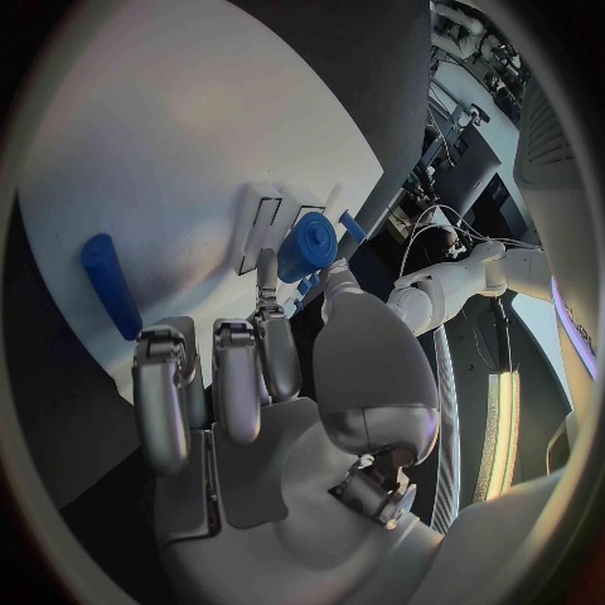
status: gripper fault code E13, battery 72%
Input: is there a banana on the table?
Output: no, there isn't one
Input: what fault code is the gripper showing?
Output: the gripper's fault code is E13.
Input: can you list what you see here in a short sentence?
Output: a grey robot hand, some blue cylindrical objects, white blocks, a white table, a robot arm and some cables.
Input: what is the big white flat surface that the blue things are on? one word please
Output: table
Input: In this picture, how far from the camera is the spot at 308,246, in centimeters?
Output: 11.2
